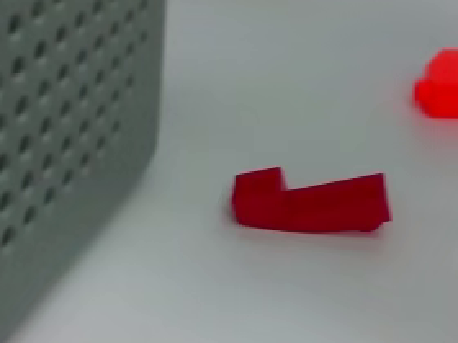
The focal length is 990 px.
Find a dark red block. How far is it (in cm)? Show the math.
Pixel: (352, 204)
Endpoints: (232, 197), (387, 207)
Size in pixels = √((387 - 232)² + (207 - 197)²) = 155 px
Real size ≈ 4.8 cm
Distance = focal length · real size / size in pixels = 990 · 4.8 / 155 = 30.7 cm
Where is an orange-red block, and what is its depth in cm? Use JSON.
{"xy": [450, 90], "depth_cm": 37.9}
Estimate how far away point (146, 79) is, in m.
0.30
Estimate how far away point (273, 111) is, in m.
0.39
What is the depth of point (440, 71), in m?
0.39
